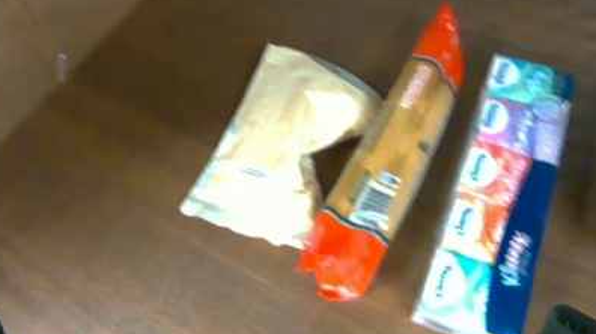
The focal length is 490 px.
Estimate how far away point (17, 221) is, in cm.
51.2
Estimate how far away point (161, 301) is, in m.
0.448
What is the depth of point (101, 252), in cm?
48.2
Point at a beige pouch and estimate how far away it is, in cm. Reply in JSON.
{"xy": [310, 106], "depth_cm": 48.5}
